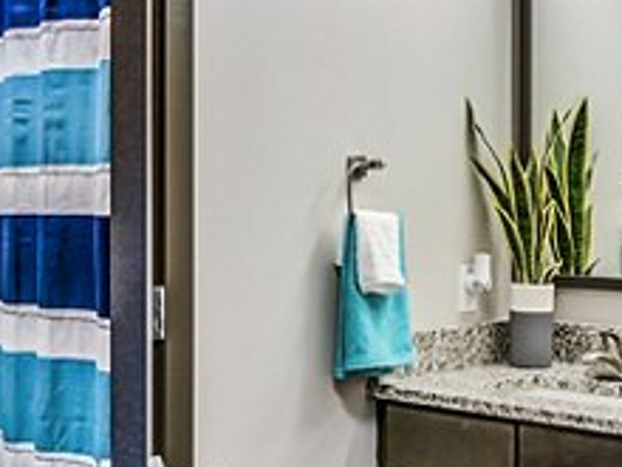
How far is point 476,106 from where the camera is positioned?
275cm

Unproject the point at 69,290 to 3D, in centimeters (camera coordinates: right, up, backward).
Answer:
(-54, -13, -242)

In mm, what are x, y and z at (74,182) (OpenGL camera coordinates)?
(-523, 115, -2394)

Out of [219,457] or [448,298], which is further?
[448,298]

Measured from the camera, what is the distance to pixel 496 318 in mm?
2816

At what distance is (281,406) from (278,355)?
4.3 inches

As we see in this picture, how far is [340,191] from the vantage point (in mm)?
2399

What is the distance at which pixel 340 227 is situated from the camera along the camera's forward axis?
239 cm

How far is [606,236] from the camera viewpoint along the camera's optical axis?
271cm

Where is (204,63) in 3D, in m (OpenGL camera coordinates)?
(-0.21, 0.34, -2.12)

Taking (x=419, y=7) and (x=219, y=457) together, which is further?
(x=419, y=7)

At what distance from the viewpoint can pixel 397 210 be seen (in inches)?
99.3

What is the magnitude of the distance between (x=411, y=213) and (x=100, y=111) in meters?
0.77

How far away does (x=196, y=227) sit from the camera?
2.11m

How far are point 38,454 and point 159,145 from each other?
2.95 feet

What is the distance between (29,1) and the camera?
2.51m

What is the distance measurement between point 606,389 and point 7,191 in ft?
4.92

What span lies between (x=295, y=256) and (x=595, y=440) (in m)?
0.73

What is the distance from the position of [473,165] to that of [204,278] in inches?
36.5

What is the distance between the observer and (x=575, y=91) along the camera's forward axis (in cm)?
275

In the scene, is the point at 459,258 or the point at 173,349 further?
the point at 459,258
